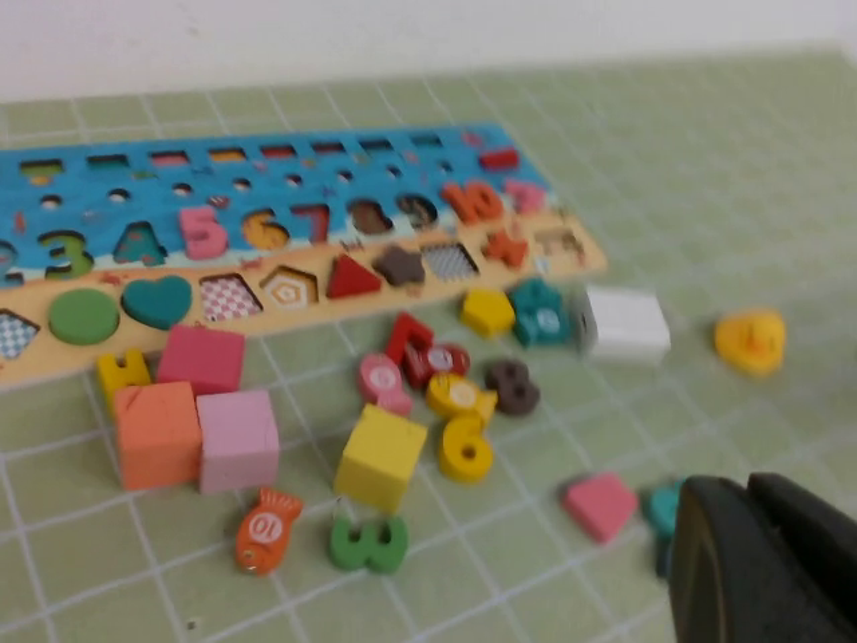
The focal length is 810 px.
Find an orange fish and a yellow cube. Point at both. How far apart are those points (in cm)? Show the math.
Orange fish: pixel (269, 532), depth ~ 37.7 cm
Yellow cube: pixel (382, 457), depth ~ 39.1 cm
Offset across the image ~ 6.0 cm
Depth offset = 39.1 - 37.7 = 1.4 cm
Total distance = sqrt(offset across the image**2 + depth offset**2) = sqrt(6.0**2 + 1.4**2) = 6.2 cm
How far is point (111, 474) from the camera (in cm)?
38.9
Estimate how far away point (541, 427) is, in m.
0.475
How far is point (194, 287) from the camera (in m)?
0.472
